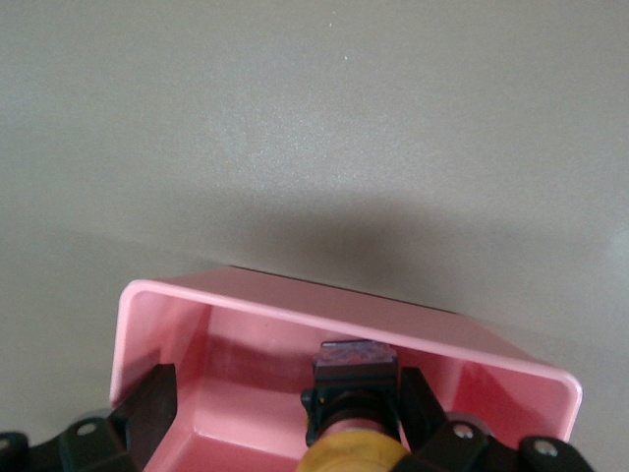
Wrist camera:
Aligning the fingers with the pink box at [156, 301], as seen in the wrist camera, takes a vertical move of 4 cm up.
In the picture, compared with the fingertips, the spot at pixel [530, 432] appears lower.
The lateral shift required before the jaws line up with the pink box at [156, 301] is 5 cm to the left.
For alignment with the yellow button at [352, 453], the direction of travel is right.
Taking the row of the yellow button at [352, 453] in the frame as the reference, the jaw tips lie above it.
